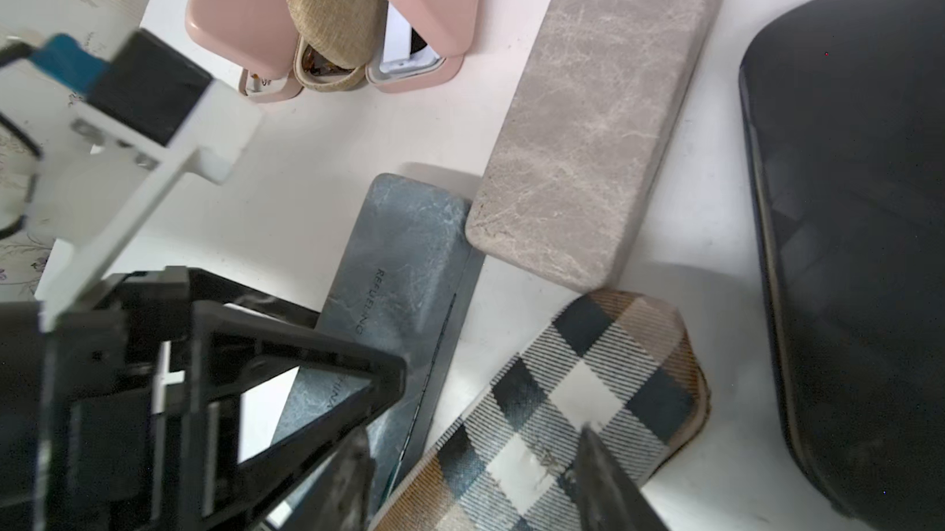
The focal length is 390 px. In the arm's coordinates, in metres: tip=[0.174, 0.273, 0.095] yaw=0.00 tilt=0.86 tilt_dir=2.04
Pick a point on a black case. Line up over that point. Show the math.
Black case: at (890, 244)
Spot straight below the gripper: (526, 420)
Gap right in the image ≈ 0.106 m
Gap up in the image ≈ 0.050 m
Image right, in the arm's axes = (cos(yaw), sin(yaw)) = (cos(0.00), sin(0.00)) = (1.000, 0.000)
Image up, in the arm's axes = (-sin(yaw), cos(yaw)) = (0.000, 1.000)
Move = gap right · image right + gap up · image up = 0.106 · (1.000, 0.000) + 0.050 · (0.000, 1.000) = (0.106, 0.050) m
Target = tip + move = (0.174, 0.273) + (0.106, 0.050) = (0.280, 0.323) m
Distance to move = √(0.106² + 0.050²) = 0.117 m
Lined up to begin with (within 0.02 m)? 0.117 ≥ 0.02, so no
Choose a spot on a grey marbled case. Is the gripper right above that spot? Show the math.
Grey marbled case: at (603, 82)
Spot straight below the gripper: (526, 420)
Gap right in the image ≈ 0.036 m
Gap up in the image ≈ 0.121 m
Image right, in the arm's axes = (cos(yaw), sin(yaw)) = (cos(0.00), sin(0.00)) = (1.000, 0.000)
Image up, in the arm's axes = (-sin(yaw), cos(yaw)) = (0.000, 1.000)
Move = gap right · image right + gap up · image up = 0.036 · (1.000, 0.000) + 0.121 · (0.000, 1.000) = (0.036, 0.121) m
Target = tip + move = (0.174, 0.273) + (0.036, 0.121) = (0.210, 0.394) m
Distance to move = √(0.036² + 0.121²) = 0.126 m
Lined up (within 0.02 m)? 0.126 ≥ 0.02, so no
